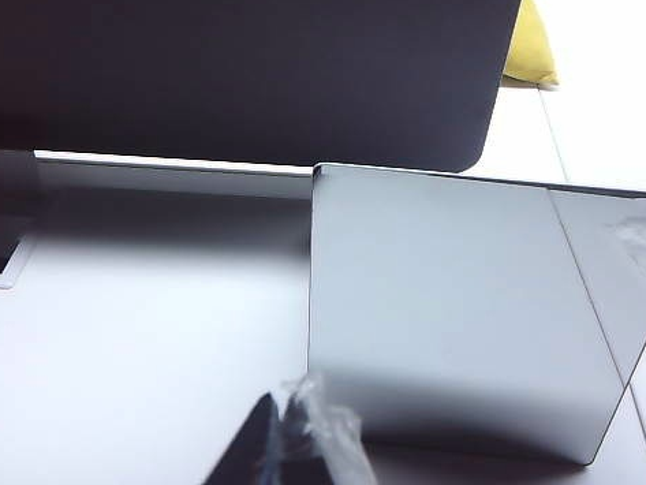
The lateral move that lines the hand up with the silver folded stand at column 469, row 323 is 7.9 cm to the right.
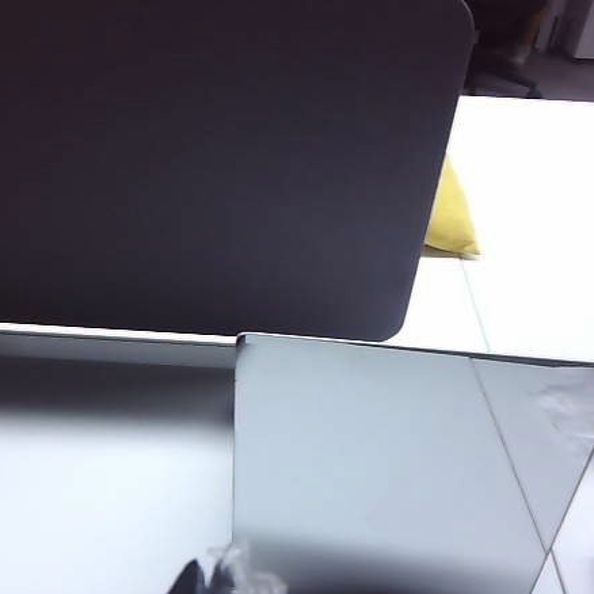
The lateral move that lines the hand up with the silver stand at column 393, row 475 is 7.8 cm to the right.
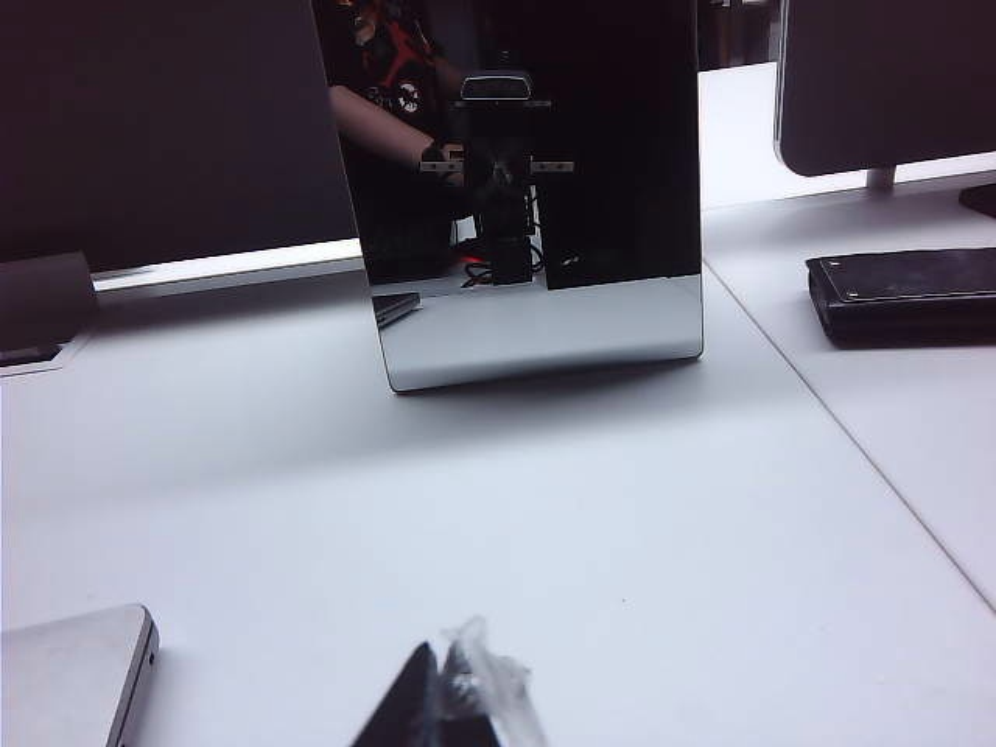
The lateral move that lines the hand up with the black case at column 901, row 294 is 23.8 cm to the right.
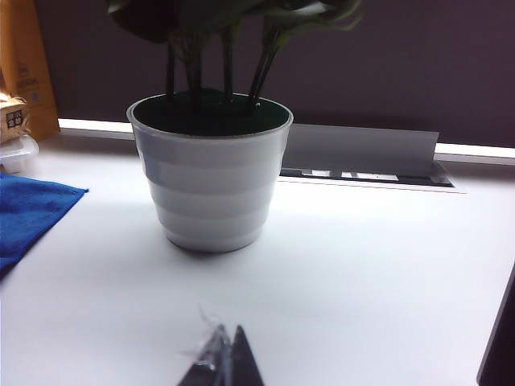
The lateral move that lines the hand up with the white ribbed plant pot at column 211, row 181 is 4.0 cm to the left.
